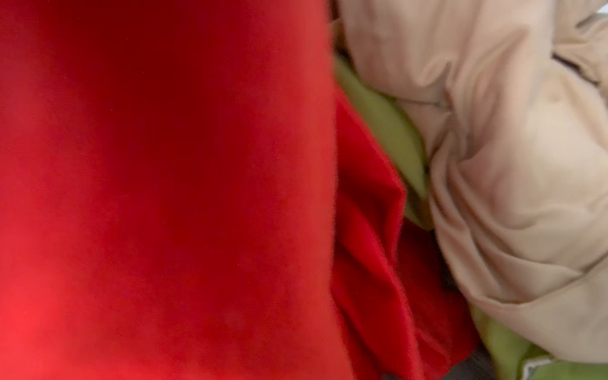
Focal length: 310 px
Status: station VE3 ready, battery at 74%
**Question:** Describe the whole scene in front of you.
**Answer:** Several pieces of fabric are bunched together. A blurry red one fills the left side very close to the camera, with more red fabric beside it. A wrinkled beige cloth lies on the right, and parts of something olive green show around it.

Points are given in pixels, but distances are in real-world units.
**Question:** Measure the point at (517, 157) to the point at (592, 70), straight line.
**Answer:** The distance is about 0.084 m.

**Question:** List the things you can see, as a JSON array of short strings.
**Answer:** ["red fabric", "beige cloth", "green cloth"]

**Question:** Now find how far the point at (458, 58) is from the beige cloth located at (560, 172).
**Answer:** My estimate is 0.053 m.

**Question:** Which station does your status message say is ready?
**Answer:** Station VE3

**Question:** What distance separates the point at (404, 136) from the camera?
**Answer:** Roughly 0.139 m from the viewpoint.

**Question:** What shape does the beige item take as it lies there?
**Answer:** It is an irregular, crumpled heap with soft folds.

**Question:** Can you tell how much farther the camera is from the point at (592, 70) than from the point at (587, 364)?
**Answer:** Close to 0.043 m.

